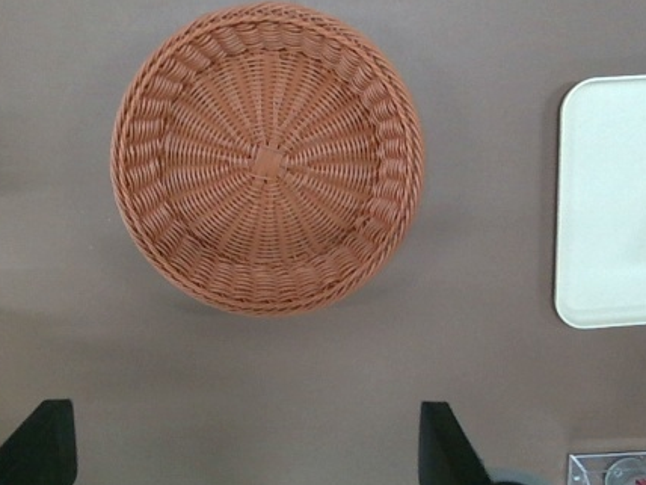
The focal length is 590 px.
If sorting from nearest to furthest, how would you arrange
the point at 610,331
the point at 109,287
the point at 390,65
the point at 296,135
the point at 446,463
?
the point at 446,463
the point at 390,65
the point at 296,135
the point at 109,287
the point at 610,331

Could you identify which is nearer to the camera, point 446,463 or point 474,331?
point 446,463

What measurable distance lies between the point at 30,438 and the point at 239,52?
0.483 meters

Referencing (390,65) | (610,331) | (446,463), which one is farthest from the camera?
(610,331)

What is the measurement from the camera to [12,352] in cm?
63.3

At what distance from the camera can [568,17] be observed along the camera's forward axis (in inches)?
22.84

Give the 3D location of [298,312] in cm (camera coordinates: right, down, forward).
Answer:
(-2.5, 6.8, 57.8)

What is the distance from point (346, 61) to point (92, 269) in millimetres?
341

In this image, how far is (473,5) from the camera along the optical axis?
57.2 cm

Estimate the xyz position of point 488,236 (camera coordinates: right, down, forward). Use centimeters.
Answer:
(17.5, -0.7, 63.0)

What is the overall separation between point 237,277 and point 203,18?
25.0 cm

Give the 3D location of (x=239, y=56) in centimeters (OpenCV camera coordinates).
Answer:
(-8.1, -17.9, 55.6)

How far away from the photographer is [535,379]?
674 mm

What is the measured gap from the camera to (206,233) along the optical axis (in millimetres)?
597

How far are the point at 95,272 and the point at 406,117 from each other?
1.183ft

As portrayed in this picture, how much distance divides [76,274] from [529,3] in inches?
21.24

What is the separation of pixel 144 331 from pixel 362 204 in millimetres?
275

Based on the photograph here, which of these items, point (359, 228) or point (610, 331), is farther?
point (610, 331)

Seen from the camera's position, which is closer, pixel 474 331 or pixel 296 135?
pixel 296 135

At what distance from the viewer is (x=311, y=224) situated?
0.601 m

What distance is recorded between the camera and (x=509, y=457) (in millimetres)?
696

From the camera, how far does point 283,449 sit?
26.73 inches

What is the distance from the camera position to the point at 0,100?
56.7 cm
